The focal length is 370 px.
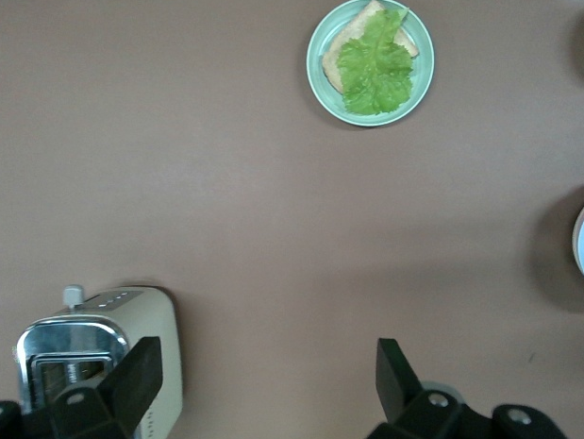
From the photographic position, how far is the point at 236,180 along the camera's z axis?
0.614 m

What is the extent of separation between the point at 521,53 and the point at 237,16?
18.42 inches

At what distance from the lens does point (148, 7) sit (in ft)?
1.989

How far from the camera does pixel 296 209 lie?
613 millimetres

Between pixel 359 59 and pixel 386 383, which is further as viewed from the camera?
pixel 359 59

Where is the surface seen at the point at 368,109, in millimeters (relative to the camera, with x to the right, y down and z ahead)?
(123, -177, 587)

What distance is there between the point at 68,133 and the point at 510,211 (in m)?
0.756

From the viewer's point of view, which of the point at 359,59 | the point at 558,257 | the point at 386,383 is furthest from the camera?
the point at 558,257

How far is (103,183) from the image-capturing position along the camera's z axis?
0.621 metres

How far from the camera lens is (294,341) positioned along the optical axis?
2.042ft

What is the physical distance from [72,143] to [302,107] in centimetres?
39.7

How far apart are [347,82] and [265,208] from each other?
0.239 meters

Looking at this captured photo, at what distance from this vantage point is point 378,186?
60.7cm

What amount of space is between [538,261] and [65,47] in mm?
871

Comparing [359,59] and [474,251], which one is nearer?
[359,59]

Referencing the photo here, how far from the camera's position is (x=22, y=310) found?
0.635 metres

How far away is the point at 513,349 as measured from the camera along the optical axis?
0.613 m

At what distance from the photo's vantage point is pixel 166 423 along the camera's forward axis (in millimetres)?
548

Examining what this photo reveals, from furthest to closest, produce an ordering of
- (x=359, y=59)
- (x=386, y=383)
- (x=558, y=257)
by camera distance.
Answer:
(x=558, y=257) → (x=359, y=59) → (x=386, y=383)

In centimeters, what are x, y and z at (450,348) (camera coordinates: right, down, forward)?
(26.9, 21.9, 61.5)

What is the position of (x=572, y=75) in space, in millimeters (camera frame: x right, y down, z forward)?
(454, -234, 591)

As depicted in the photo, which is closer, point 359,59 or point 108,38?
point 359,59

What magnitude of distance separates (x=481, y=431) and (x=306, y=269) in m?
0.518
